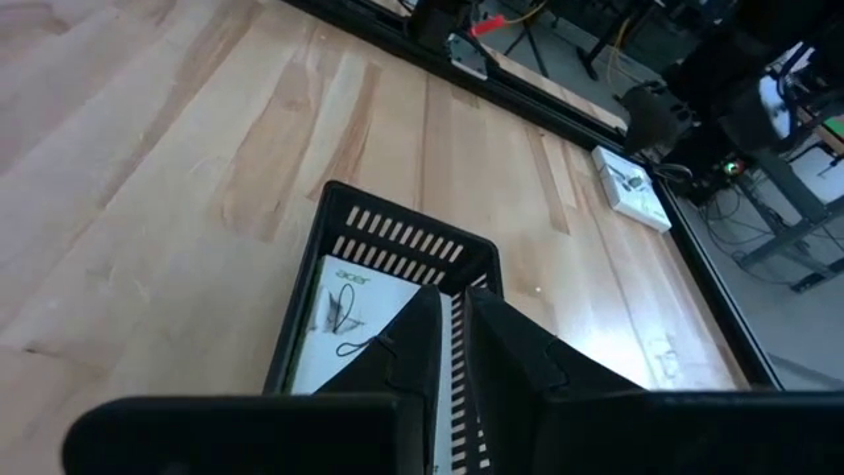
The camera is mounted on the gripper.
lateral correction for the black bin at [373, 232] ... left: 39 millimeters
the black bin at [373, 232] forward distance from tips along the tool axis ... 145 millimeters
